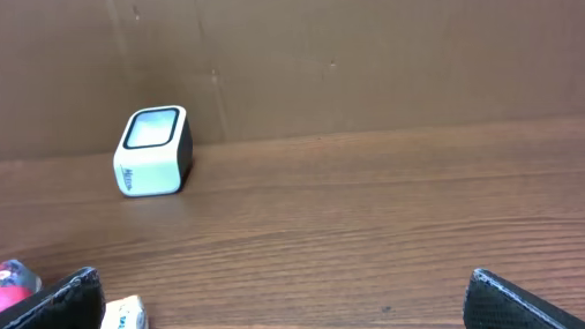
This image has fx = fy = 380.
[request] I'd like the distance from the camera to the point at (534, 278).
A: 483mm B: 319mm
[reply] B
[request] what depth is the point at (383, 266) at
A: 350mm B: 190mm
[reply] A
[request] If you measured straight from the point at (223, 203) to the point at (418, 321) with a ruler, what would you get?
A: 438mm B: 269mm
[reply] B
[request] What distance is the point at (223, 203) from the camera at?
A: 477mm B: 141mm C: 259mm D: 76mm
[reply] A
